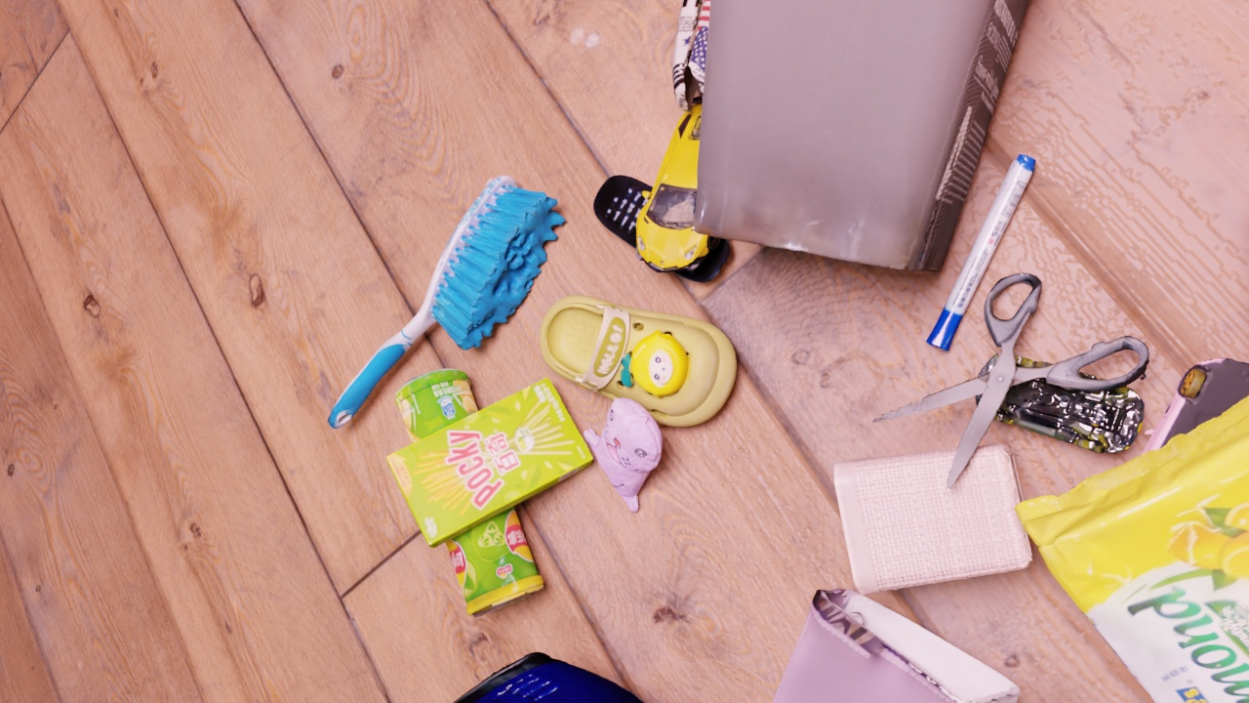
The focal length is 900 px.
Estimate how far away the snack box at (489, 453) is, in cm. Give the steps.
Endpoints: (407, 504), (573, 421)
Physical size ≈ 16.0 cm
Apparent size = sqrt((573 - 407)^2 + (504 - 421)^2) = 186 px
Depth = focal length * physical size / apparent size = 900 * 16.0 / 186 = 77.4 cm
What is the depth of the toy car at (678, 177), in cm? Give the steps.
Endpoints: (680, 117), (701, 260)
Physical size ≈ 11.5 cm
Apparent size = sqrt((701 - 680)^2 + (260 - 117)^2) = 145 px
Depth = focal length * physical size / apparent size = 900 * 11.5 / 145 = 71.4 cm
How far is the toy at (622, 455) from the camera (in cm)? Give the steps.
Endpoints: (584, 431), (638, 509)
Physical size ≈ 7.9 cm
Apparent size = sqrt((638 - 584)^2 + (509 - 431)^2) = 95 px
Depth = focal length * physical size / apparent size = 900 * 7.9 / 95 = 74.8 cm
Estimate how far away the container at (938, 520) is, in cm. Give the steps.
Endpoints: (842, 528), (1020, 500)
Physical size ≈ 12.3 cm
Apparent size = sqrt((1020 - 842)^2 + (528 - 500)^2) = 180 px
Depth = focal length * physical size / apparent size = 900 * 12.3 / 180 = 61.5 cm
